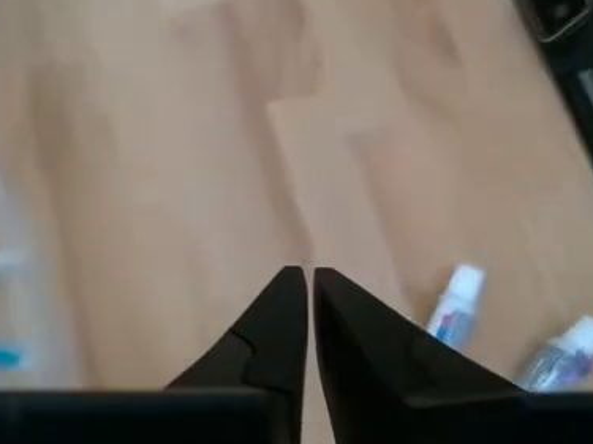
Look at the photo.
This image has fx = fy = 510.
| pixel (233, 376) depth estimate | 6.2 centimeters. |
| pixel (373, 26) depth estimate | 34.0 centimeters. |
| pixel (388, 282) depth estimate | 30.4 centimeters. |
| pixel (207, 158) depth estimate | 30.4 centimeters. |
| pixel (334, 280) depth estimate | 9.6 centimeters. |
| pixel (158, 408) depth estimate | 3.6 centimeters. |
